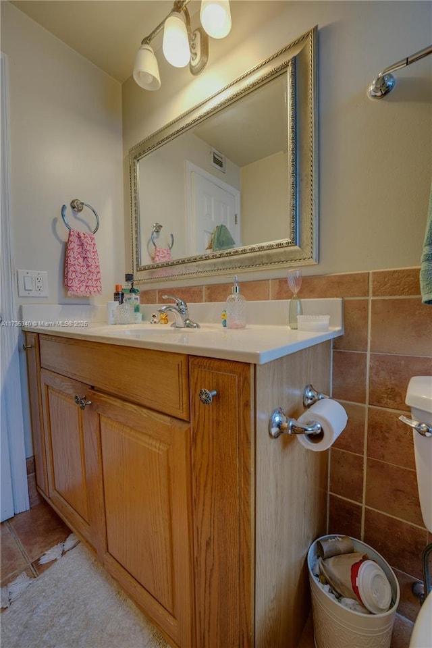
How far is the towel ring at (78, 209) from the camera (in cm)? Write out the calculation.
Opposite edges: (61, 216), (98, 216)
Physical size ≈ 18.9 cm
Size in pixels = 98 - 61 = 37 px
Focal length ≈ 260 px
Distance = focal length * physical size / size in pixels = 260 * 18.9 / 37 = 132.8 cm
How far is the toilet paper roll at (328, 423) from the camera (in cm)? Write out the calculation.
Opposite edges: (342, 405), (302, 445)
Physical size ≈ 11.6 cm
Size in pixels = sqrt((342 - 302)^2 + (445 - 405)^2) = 57 px
Distance = focal length * physical size / size in pixels = 260 * 11.6 / 57 = 52.9 cm
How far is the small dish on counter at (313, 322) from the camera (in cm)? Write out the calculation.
Opposite edges: (297, 322), (329, 323)
Physical size ≈ 9.4 cm
Size in pixels = sqrt((329 - 297)^2 + (323 - 322)^2) = 32 px
Distance = focal length * physical size / size in pixels = 260 * 9.4 / 32 = 76.4 cm
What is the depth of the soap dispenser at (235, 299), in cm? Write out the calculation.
Opposite edges: (235, 275), (236, 328)
Physical size ≈ 19.3 cm
Size in pixels = sqrt((236 - 235)^2 + (328 - 275)^2) = 53 px
Distance = focal length * physical size / size in pixels = 260 * 19.3 / 53 = 94.7 cm
